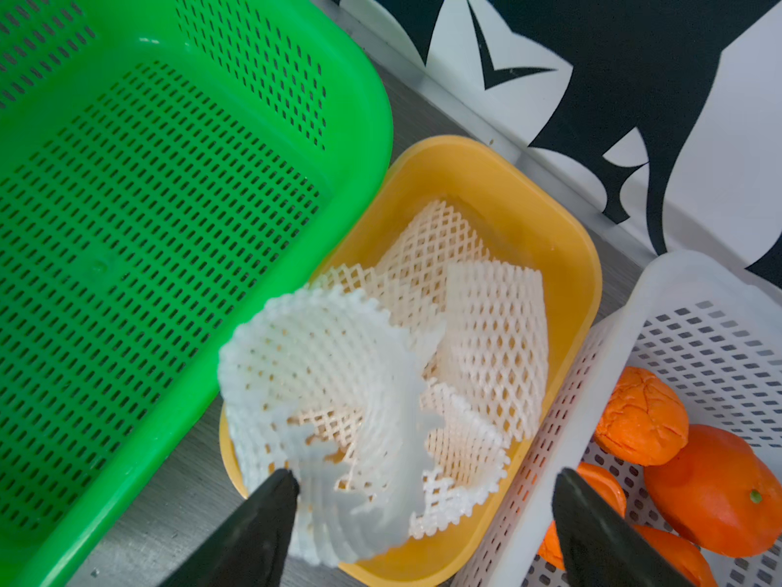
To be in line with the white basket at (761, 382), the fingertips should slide 23.5 cm to the right.
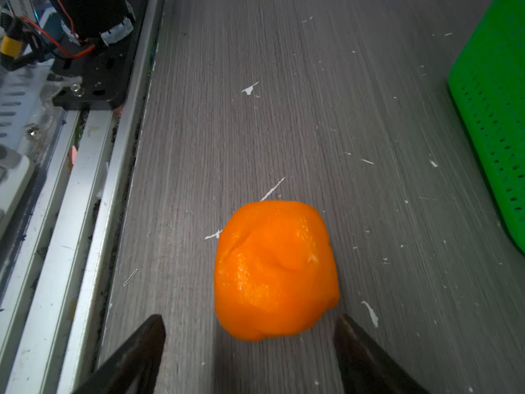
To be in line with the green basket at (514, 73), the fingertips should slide 17.7 cm to the right.
